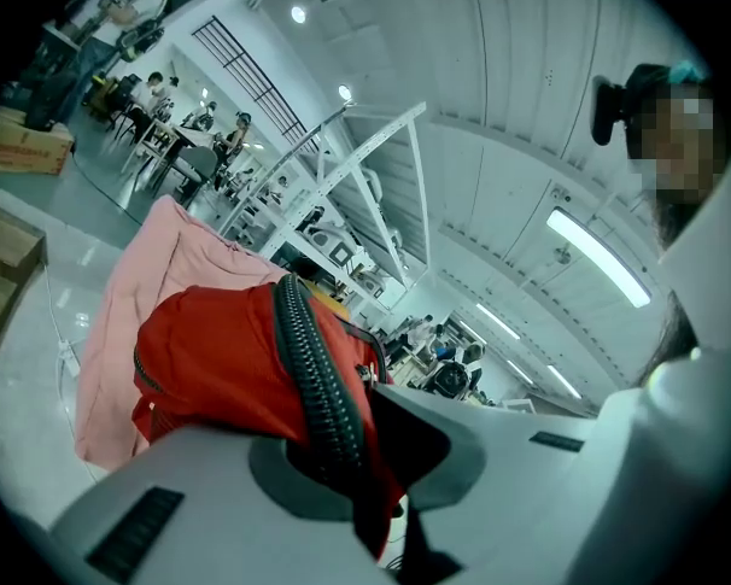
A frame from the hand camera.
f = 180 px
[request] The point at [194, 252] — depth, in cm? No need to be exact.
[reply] Approximately 46 centimeters
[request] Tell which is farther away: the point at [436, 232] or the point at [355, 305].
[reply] The point at [436, 232]
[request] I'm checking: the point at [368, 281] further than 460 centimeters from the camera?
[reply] Nope
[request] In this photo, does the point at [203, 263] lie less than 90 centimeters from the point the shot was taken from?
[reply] Yep
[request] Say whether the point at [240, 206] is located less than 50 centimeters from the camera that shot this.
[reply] Nope
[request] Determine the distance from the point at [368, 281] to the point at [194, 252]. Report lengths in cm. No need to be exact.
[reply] Approximately 184 centimeters
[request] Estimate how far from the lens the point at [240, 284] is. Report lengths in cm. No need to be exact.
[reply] Approximately 61 centimeters
